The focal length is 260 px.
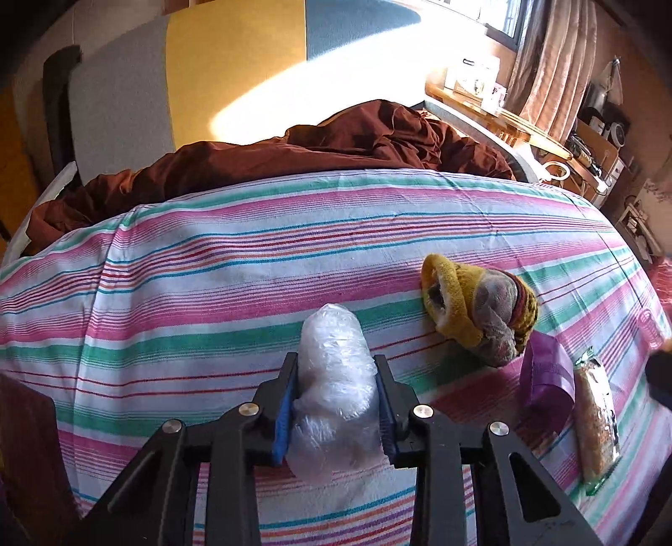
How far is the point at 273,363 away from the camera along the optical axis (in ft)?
0.411

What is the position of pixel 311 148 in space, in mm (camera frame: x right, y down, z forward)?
(-32, -205, 322)

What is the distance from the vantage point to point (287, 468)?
96 mm

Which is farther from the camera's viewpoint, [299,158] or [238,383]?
[299,158]

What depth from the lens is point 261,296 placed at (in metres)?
0.147

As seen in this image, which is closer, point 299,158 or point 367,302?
point 367,302

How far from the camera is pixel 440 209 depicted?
0.706 feet

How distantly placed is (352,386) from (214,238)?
14.2cm

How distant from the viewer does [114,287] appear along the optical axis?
144mm

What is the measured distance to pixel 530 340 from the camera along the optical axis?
0.119 m

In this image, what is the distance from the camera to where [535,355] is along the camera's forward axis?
4.32 inches

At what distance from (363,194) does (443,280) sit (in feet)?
0.417

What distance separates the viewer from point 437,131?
1.390 ft

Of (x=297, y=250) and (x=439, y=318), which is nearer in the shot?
(x=439, y=318)

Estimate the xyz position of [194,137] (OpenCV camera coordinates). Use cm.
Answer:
(-38.5, -43.1, 53.6)

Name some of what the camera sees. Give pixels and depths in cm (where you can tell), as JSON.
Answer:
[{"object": "cracker pack", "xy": [597, 416]}, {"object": "purple packet", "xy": [546, 374], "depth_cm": 9.8}, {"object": "clear crumpled plastic bag", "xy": [336, 370]}, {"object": "brown blanket", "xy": [294, 156], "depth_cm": 23.5}, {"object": "yellow rolled sock", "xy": [479, 315], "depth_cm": 10.7}, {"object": "striped cloth", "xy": [210, 294], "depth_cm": 14.5}]

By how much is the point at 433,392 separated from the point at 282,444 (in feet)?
0.287

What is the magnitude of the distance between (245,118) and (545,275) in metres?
0.732
